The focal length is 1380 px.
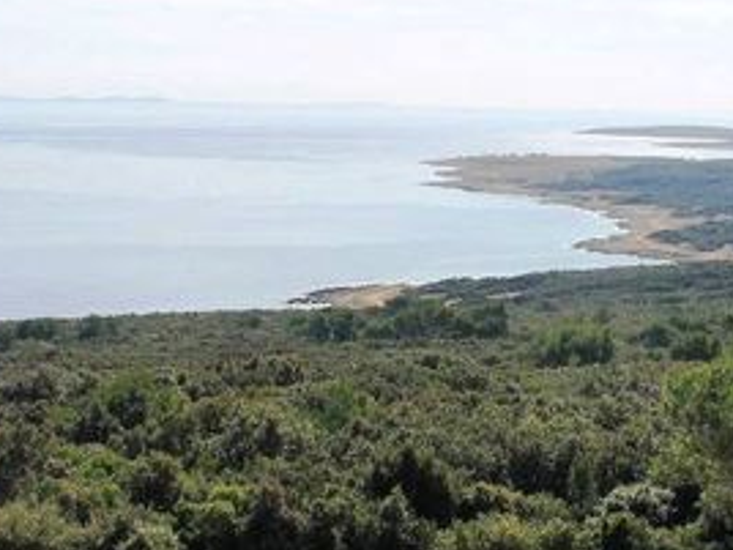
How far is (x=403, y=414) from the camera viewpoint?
3520 centimetres

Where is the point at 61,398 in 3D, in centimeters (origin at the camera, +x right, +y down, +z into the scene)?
(-820, 336, 3897)

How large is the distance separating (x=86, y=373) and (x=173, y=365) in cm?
607

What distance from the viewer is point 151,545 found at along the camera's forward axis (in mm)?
25902

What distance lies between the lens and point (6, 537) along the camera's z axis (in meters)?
25.8

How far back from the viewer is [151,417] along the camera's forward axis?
3464cm

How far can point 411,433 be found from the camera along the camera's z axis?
31.1 m

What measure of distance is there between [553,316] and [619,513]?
50.1 meters

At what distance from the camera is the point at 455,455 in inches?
1209

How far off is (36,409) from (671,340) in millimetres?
34554

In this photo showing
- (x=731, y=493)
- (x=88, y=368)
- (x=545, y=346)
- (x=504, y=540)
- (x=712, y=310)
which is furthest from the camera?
(x=712, y=310)

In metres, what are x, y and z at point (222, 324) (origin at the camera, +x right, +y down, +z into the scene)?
(-7.46, 2.62, 74.51)

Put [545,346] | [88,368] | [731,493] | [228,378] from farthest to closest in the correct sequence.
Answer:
[545,346], [88,368], [228,378], [731,493]

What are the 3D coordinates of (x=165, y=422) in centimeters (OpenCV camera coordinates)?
(-471, 352, 3370)

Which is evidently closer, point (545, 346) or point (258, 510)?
point (258, 510)

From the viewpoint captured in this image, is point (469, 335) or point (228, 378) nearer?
point (228, 378)

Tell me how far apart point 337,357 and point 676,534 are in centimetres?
2773

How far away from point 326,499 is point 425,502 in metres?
2.92

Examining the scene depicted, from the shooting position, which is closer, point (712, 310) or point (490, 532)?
point (490, 532)

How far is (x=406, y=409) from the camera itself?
35.9 metres

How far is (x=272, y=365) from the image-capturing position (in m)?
43.0

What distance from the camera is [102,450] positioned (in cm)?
3205

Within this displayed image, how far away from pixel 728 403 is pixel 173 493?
19.6 meters
